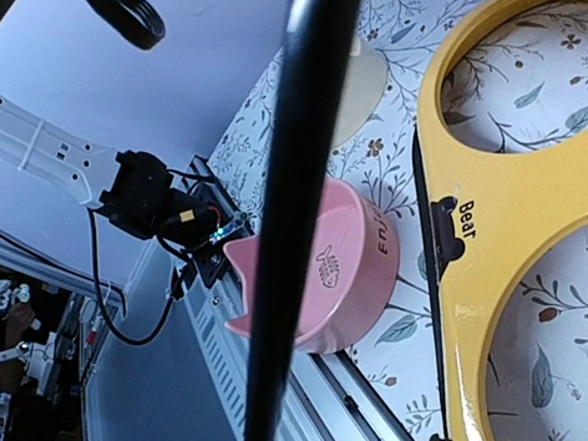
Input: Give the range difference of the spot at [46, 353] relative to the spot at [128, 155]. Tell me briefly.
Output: Just about 67 cm.
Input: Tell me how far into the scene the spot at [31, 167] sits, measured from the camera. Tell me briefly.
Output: Looks like 38 cm.
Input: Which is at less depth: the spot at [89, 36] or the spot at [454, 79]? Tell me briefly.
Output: The spot at [454, 79], it seems.
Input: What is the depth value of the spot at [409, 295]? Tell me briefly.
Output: Depth: 26 cm.
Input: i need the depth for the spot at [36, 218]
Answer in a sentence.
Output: The depth is 64 cm.
